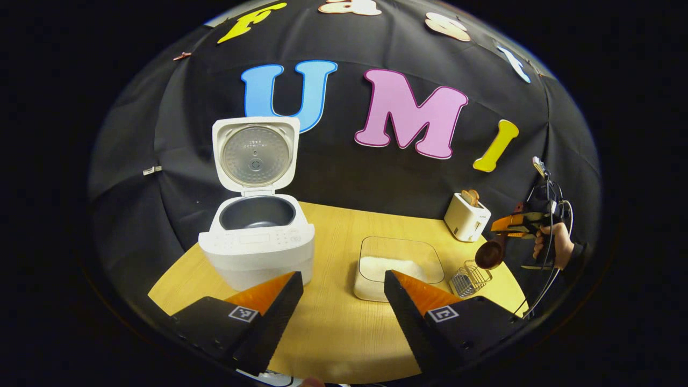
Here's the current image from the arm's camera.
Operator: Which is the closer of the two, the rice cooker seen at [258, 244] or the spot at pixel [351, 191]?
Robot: The rice cooker seen at [258, 244].
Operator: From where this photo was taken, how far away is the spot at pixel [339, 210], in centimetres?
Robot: 74.2 centimetres.
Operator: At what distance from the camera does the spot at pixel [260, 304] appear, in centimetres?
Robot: 8.0 centimetres.
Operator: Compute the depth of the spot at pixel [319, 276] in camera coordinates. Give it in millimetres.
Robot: 406 millimetres.
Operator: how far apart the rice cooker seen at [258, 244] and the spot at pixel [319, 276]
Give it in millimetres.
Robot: 228 millimetres.
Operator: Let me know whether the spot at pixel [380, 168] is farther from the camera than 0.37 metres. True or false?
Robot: True.
